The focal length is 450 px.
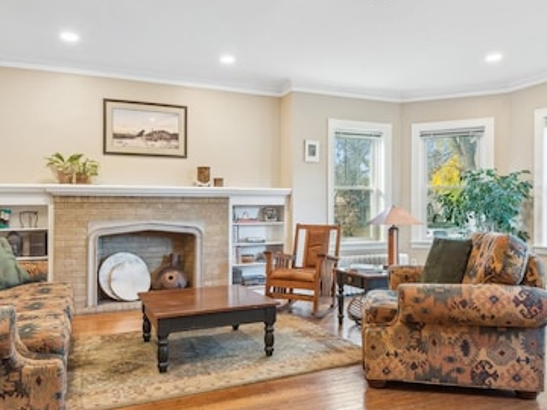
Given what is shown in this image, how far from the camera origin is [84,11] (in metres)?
3.71

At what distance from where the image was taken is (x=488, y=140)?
19.1ft

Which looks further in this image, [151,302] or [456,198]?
[456,198]

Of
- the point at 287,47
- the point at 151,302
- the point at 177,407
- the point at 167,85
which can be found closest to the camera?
the point at 177,407

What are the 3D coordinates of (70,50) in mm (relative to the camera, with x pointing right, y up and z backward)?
(-2065, 1563, -4593)

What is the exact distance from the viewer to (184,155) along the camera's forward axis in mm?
5451

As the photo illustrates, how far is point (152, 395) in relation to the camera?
260 centimetres

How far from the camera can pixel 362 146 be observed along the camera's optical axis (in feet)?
20.4

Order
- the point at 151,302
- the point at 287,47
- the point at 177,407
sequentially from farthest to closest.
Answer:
the point at 287,47 > the point at 151,302 > the point at 177,407

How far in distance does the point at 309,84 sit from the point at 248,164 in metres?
1.27

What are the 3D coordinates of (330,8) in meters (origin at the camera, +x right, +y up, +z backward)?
(0.46, 1.58, -3.67)

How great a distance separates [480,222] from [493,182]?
50cm

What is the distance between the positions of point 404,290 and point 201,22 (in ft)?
9.25

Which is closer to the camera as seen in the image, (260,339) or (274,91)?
(260,339)

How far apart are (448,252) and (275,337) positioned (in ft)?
5.11

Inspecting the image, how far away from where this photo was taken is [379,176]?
6.26 meters

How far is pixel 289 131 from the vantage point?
5.75m

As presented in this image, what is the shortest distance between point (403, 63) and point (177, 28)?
2.49 meters

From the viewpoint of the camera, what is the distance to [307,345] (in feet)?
11.6

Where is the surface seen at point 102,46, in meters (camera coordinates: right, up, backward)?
(-1.70, 1.57, -4.48)

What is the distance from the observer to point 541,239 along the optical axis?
5395 millimetres

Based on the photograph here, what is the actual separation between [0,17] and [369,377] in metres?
4.07

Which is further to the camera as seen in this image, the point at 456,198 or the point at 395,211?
the point at 456,198
